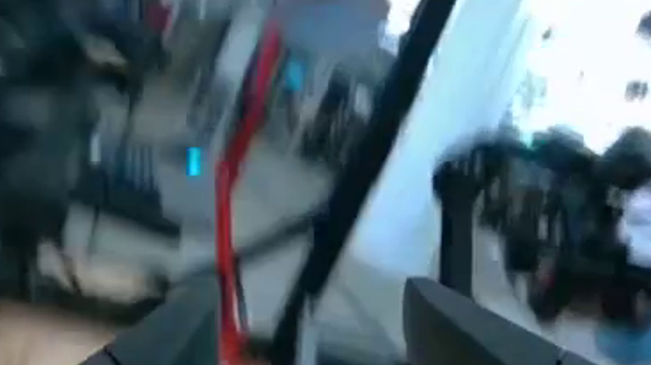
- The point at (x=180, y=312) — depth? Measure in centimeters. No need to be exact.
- 9 cm
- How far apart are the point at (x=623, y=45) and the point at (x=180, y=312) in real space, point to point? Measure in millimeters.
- 3427 mm
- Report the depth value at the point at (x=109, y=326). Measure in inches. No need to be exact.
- 25 in
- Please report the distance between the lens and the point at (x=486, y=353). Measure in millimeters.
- 76 mm
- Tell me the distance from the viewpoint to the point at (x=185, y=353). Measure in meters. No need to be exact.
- 0.07 m
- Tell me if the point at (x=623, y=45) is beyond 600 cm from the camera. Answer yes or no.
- no
